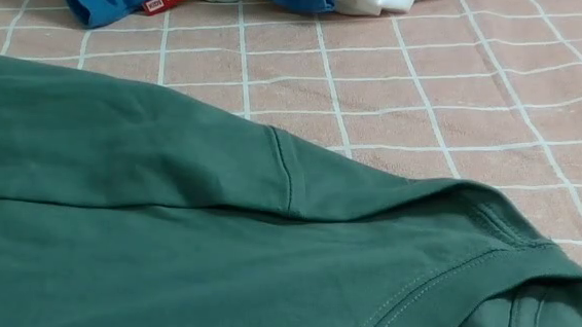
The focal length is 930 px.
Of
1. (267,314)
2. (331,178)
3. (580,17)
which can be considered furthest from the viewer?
(580,17)

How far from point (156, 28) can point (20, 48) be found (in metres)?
0.087

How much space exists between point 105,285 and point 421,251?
13.0 cm

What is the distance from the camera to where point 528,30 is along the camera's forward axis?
23.39 inches

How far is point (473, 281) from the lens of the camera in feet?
1.217

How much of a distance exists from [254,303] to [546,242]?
0.124 m

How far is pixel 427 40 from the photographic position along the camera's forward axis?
0.578m

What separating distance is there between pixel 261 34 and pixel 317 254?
0.773 ft

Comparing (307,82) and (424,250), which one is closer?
(424,250)

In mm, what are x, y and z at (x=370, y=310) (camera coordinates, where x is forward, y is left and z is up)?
(361, -31, -57)

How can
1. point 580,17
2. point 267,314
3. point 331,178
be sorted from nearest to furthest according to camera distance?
point 267,314 → point 331,178 → point 580,17

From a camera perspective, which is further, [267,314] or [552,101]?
[552,101]

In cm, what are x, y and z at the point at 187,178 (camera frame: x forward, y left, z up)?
(42.4, 4.7, -0.7)

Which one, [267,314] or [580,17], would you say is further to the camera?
[580,17]

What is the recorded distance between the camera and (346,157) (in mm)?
446

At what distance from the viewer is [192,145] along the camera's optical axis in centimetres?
43.9

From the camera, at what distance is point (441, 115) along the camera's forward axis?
1.636 ft

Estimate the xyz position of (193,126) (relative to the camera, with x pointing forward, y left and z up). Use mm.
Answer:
(453, 47, 18)

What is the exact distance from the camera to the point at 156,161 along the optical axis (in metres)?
0.432

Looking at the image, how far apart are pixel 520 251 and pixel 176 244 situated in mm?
143

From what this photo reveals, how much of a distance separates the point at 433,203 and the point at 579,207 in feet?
0.222

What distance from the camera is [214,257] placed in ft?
1.275

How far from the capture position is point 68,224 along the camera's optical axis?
410mm
